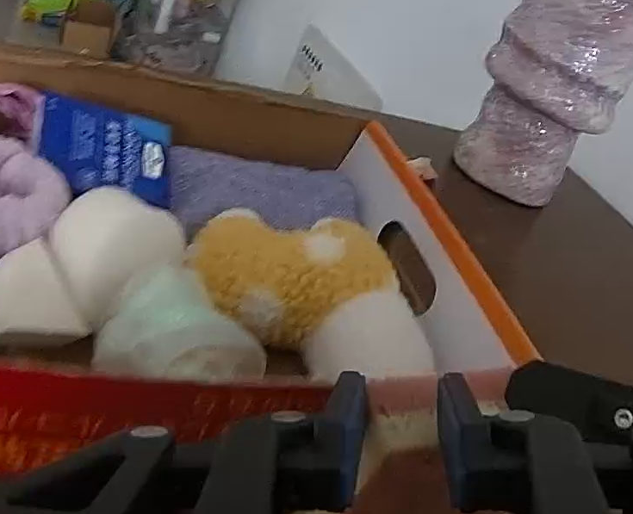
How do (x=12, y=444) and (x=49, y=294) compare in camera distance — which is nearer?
(x=12, y=444)

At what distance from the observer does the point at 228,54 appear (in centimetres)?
194.5

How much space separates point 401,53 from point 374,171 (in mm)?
832

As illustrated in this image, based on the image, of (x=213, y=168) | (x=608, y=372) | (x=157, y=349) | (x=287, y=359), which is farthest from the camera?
(x=608, y=372)

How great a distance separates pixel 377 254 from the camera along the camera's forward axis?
0.30m

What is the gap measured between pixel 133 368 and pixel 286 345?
0.316ft

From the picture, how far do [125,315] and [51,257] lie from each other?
0.155 feet

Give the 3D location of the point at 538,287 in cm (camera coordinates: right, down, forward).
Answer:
(16.5, 2.3, 46.2)

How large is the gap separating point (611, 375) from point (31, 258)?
0.36 metres

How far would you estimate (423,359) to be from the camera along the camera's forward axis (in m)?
0.27

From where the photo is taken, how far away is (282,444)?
10.0 cm

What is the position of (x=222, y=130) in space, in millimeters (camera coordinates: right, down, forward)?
(-57, -75, 379)

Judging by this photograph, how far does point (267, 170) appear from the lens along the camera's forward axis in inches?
14.22

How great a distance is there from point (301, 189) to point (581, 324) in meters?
0.23

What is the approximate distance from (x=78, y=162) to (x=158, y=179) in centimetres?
4.4

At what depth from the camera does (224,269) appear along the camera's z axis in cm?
27.3

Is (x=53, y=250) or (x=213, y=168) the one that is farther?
(x=213, y=168)

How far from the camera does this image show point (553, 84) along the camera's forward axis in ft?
1.67

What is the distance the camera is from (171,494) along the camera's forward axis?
3.49 inches

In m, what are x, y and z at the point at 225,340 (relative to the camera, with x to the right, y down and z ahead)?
(-0.031, 0.028, 0.212)

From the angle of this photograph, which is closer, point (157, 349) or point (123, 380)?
point (123, 380)

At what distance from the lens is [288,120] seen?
0.39m

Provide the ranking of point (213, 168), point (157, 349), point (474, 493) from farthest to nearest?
point (213, 168), point (157, 349), point (474, 493)
